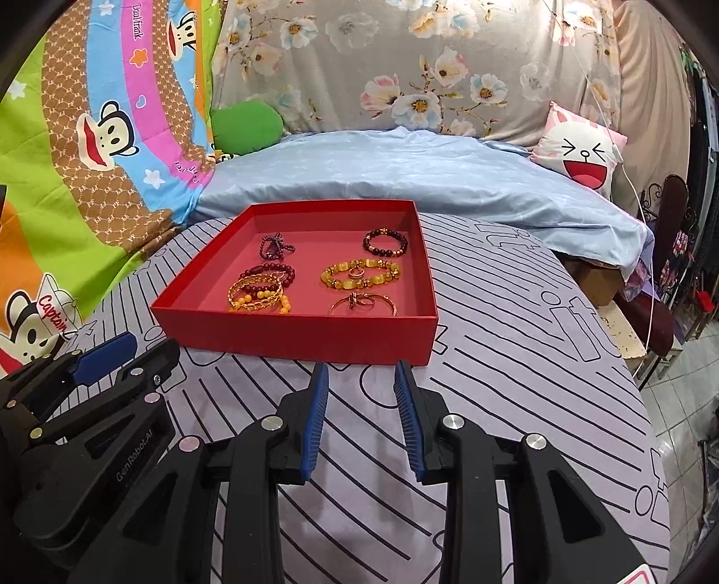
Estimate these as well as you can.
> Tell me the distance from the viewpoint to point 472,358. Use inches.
Estimated at 8.2 inches.
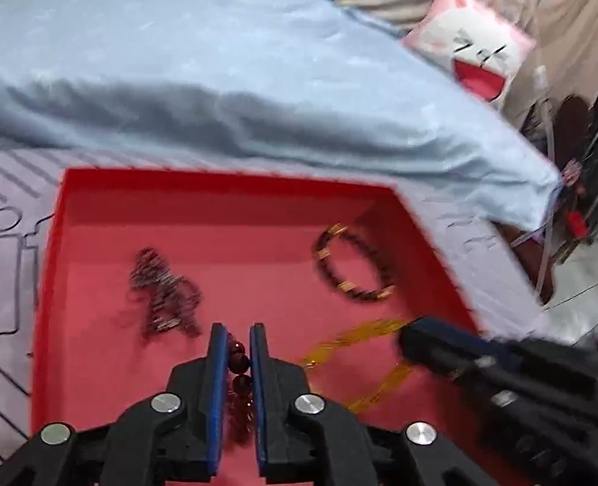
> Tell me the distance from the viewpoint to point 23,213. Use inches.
Estimated at 7.7 inches.
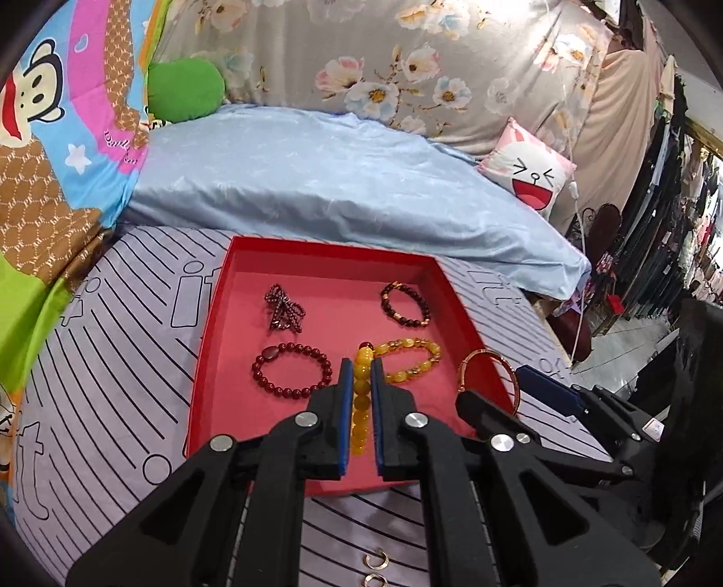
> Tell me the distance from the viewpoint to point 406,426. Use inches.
Estimated at 2.9 inches.
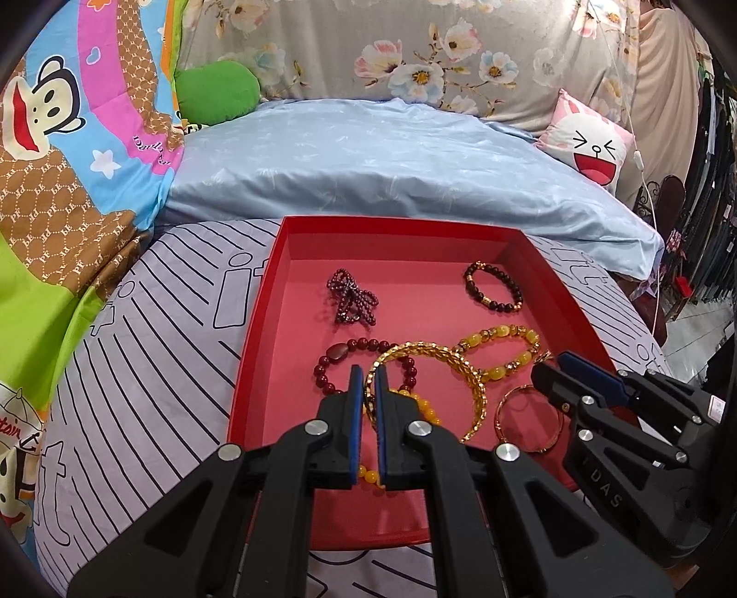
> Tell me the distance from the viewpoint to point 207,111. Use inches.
Estimated at 25.6 inches.
